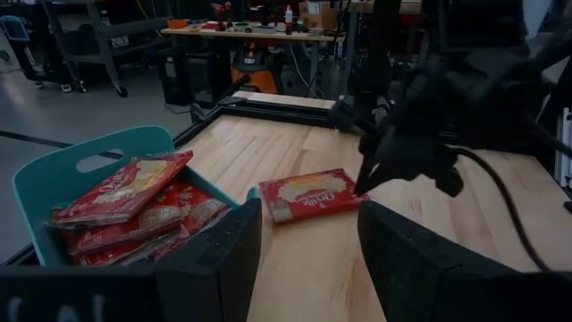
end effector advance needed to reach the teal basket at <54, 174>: 223 millimeters
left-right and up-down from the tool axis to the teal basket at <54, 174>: 294 millimeters left, 75 millimeters down
